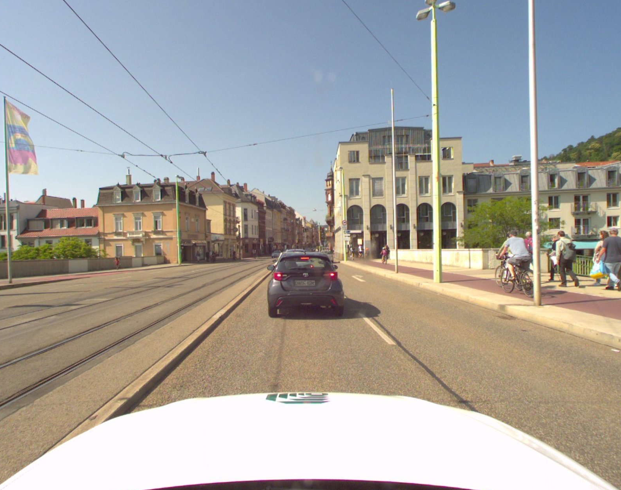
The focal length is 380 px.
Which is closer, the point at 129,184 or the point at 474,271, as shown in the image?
the point at 474,271

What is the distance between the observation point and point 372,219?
48.0 m

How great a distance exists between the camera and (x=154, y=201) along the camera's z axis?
49.4m

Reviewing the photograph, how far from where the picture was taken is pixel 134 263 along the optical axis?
134ft

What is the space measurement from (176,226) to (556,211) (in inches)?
1861

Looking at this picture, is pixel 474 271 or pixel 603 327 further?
pixel 474 271

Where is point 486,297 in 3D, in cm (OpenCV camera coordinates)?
(463, 139, 1036)

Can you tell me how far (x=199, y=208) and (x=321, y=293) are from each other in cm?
5192

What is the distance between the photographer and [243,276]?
21691 mm

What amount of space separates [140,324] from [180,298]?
166 inches

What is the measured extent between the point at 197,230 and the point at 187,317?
5081cm

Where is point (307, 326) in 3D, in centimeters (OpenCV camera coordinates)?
(-8, 166, 788)

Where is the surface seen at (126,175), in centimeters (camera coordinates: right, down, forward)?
(-2806, -1045, 5649)

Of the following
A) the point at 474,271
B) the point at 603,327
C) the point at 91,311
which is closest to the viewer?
the point at 603,327

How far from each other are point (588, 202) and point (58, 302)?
195 feet

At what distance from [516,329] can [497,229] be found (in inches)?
1405

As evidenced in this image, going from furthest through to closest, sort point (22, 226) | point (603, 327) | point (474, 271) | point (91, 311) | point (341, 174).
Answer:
point (22, 226), point (341, 174), point (474, 271), point (91, 311), point (603, 327)

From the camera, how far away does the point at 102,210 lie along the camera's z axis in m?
50.1

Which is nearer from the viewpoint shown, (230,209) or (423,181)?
(423,181)

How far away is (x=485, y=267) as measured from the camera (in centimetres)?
2064

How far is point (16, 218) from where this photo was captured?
5113cm

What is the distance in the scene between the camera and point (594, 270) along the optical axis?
440 inches

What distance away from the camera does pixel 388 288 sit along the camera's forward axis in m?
15.0
